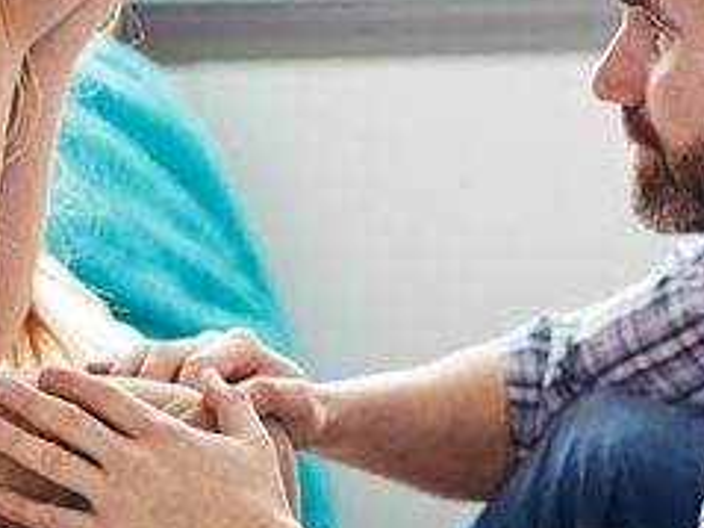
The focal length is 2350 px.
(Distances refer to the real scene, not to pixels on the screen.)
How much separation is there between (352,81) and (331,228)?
15cm

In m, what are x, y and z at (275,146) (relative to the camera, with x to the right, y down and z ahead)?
(-0.08, -0.12, 2.34)

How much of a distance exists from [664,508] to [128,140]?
0.71 m

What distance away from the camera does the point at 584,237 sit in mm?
2325

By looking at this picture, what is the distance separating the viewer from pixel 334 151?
233 cm

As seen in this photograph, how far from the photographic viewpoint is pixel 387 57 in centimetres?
249

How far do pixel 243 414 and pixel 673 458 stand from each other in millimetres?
397

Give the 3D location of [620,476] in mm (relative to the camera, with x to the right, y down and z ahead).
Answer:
(182, 144, 1589)

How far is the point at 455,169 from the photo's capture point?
7.63 ft

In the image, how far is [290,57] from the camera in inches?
97.9

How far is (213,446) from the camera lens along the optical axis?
1.28 metres

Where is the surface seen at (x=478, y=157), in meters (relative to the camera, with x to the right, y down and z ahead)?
(0.13, -0.10, 2.32)

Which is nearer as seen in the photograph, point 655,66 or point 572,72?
point 655,66

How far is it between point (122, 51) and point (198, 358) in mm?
744

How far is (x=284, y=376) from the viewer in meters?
1.57

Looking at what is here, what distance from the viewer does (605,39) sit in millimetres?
2452

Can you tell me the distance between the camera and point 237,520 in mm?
1238

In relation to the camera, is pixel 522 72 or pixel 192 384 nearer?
pixel 192 384

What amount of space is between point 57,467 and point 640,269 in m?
1.19

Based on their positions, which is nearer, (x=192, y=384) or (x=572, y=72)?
(x=192, y=384)

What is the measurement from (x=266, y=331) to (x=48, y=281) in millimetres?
389
